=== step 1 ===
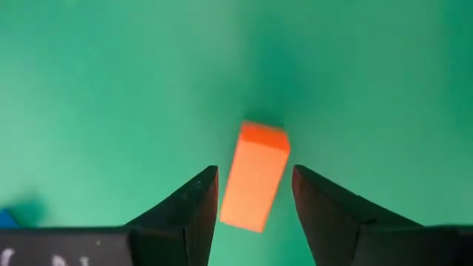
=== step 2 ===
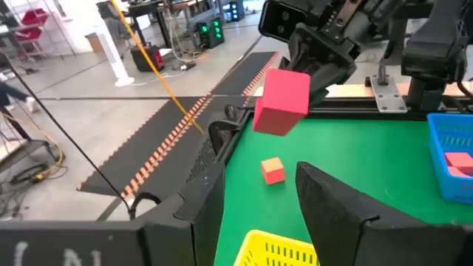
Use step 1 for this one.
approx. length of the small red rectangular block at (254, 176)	2.6 in
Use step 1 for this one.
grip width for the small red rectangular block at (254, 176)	1.1 in
